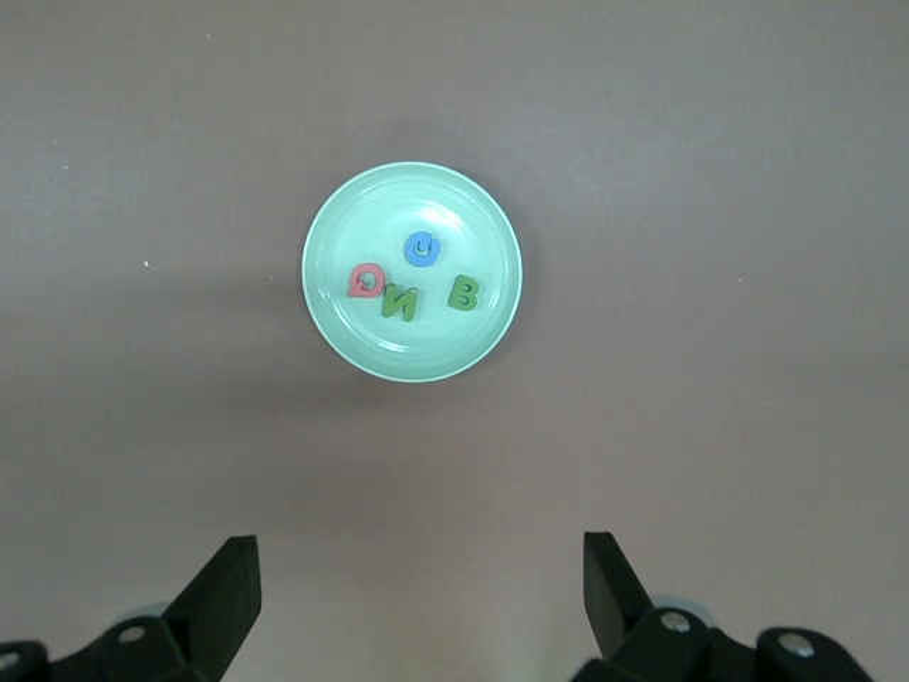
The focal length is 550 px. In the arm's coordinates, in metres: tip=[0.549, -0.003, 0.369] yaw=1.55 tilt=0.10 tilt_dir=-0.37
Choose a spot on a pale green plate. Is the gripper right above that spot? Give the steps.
Pale green plate: pixel (415, 219)
Spot straight below the gripper: (455, 324)
Offset right in the picture ≈ -0.035 m
Offset up in the picture ≈ 0.098 m
Picture right, in the arm's axes = (cos(yaw), sin(yaw)) = (cos(1.55), sin(1.55)) = (0.021, 1.000)
Picture up, in the arm's axes = (-sin(yaw), cos(yaw)) = (-1.000, 0.021)
Move = offset right · picture right + offset up · picture up = -0.035 · (0.021, 1.000) + 0.098 · (-1.000, 0.021) = (-0.099, -0.033) m
Goal = tip + move = (0.549, -0.003) + (-0.099, -0.033) = (0.450, -0.036) m
Distance to move = √((-0.099)² + (-0.033)²) = 0.104 m
Lined up (within 0.02 m)? 0.104 ≥ 0.02, so no
